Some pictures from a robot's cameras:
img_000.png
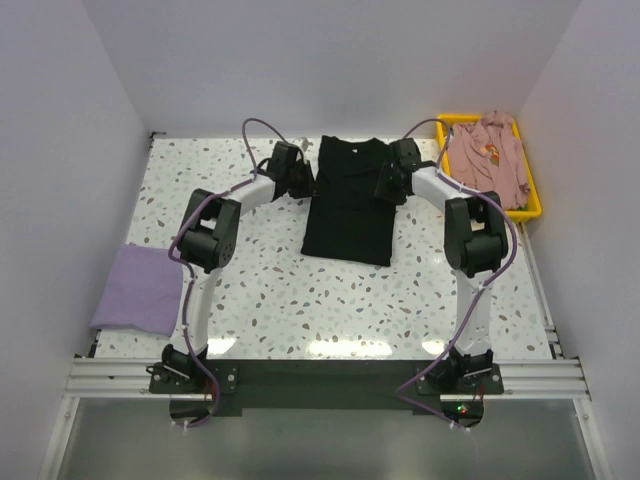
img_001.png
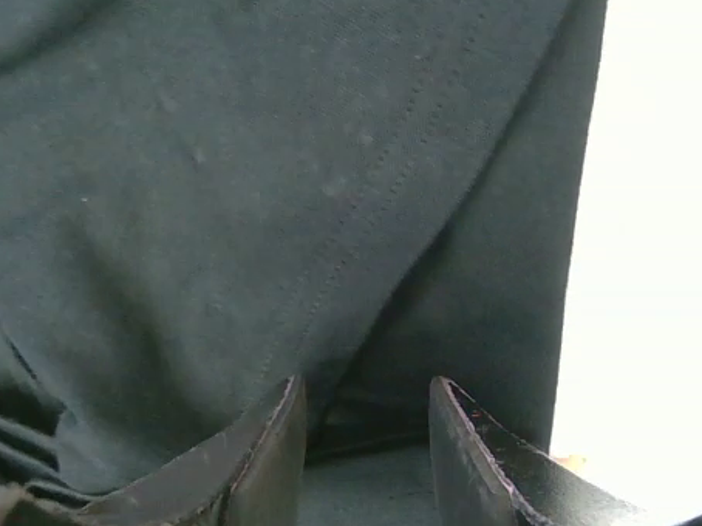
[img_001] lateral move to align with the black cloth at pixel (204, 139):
36 mm to the left.
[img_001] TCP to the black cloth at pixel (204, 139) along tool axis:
37 mm.
